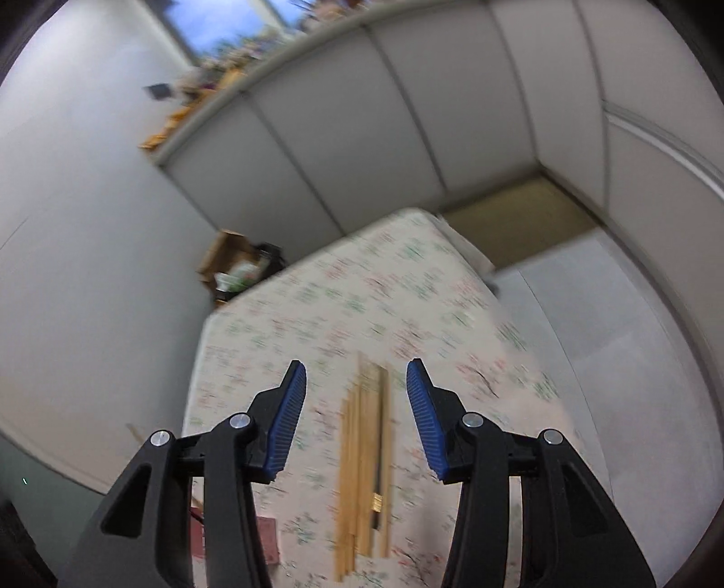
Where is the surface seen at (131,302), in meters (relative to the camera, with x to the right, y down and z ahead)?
(-0.569, 0.009, 0.535)

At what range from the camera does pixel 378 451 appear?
27.8cm

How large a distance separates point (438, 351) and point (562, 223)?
2.378 ft

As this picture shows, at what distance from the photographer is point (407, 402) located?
0.303m

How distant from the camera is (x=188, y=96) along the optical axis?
912 millimetres

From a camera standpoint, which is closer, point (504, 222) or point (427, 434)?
point (427, 434)

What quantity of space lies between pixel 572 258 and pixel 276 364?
31.01 inches

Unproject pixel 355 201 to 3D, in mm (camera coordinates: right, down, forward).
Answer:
(-5, -332, 914)

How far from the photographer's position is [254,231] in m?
0.964

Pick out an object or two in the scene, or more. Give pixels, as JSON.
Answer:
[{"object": "floor", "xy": [611, 326]}]

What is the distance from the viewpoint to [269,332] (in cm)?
49.9

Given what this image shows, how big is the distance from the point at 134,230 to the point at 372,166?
2.492ft

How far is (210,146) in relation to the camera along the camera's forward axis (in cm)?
70.9

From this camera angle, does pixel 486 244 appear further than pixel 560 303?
Yes

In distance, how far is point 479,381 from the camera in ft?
0.901

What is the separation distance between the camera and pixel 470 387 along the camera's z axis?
276mm

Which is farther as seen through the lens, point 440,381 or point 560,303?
point 560,303

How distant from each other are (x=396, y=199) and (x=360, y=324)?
64.7 centimetres
